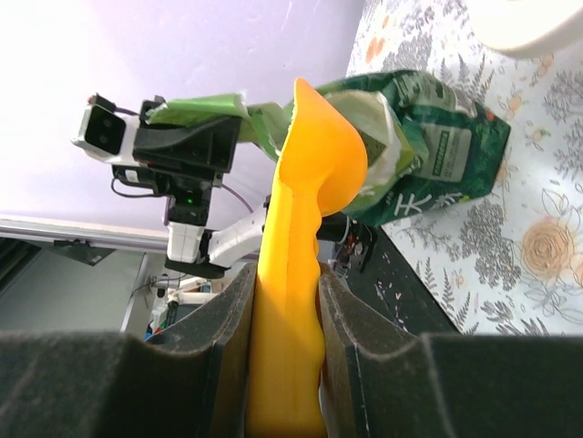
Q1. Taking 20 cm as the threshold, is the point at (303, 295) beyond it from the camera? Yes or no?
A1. No

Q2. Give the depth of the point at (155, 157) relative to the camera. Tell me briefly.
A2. 37.0 cm.

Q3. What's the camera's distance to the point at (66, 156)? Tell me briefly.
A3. Around 81.1 cm.

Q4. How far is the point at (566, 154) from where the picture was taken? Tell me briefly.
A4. 24.8 cm, roughly.

